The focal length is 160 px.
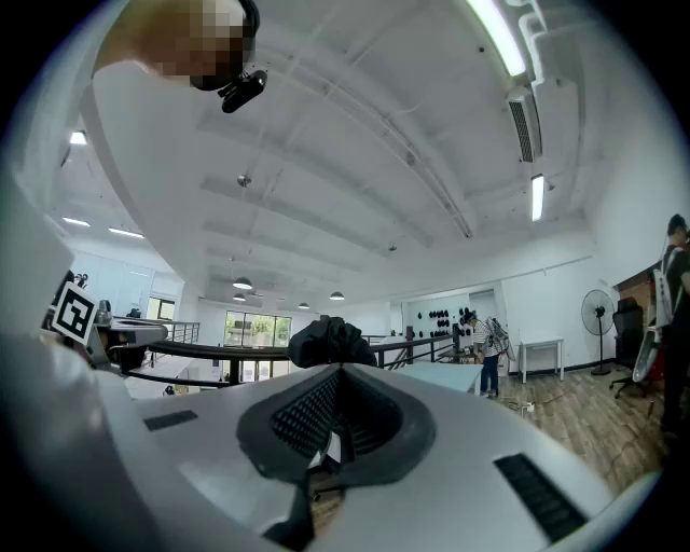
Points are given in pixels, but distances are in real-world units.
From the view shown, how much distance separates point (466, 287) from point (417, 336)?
2732mm

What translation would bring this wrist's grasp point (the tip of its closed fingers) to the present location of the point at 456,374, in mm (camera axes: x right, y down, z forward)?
(974, 778, 1044)

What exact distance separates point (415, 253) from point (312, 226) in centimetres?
308.5

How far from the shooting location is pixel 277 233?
4124 mm

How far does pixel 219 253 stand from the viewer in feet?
14.72

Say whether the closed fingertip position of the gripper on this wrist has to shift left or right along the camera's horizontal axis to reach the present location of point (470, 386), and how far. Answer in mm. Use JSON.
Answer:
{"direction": "right", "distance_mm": 861}

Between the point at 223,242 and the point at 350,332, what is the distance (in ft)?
17.05

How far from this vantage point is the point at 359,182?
102.87 inches

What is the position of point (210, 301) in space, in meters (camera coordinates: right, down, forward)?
(-5.361, 0.850, 5.356)

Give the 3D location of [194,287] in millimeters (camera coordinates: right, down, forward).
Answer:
(-6018, 295, 5106)

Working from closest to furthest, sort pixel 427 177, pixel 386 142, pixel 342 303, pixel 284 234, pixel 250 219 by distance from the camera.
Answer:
pixel 386 142, pixel 427 177, pixel 250 219, pixel 284 234, pixel 342 303

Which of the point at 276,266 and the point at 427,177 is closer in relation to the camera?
the point at 427,177

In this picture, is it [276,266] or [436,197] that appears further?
[276,266]

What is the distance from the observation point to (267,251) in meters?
4.76

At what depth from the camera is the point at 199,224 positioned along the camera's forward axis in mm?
3359

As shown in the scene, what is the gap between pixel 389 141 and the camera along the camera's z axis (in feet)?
5.51

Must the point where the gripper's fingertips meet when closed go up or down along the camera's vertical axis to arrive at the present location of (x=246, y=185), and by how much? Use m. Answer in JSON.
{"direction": "up", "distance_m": 1.223}

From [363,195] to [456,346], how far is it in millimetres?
3583

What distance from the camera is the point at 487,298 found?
405.3 cm

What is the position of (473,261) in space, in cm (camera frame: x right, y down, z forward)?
(316.6, -45.8, 343.5)

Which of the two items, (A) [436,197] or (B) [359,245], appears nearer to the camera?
(A) [436,197]

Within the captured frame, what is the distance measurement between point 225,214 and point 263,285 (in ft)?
12.21

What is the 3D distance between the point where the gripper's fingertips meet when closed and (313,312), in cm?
695.0

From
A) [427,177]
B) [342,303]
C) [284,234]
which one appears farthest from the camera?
[342,303]

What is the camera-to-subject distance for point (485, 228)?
10.324ft

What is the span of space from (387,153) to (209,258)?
5.99 meters

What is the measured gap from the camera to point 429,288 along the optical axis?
4.28 metres
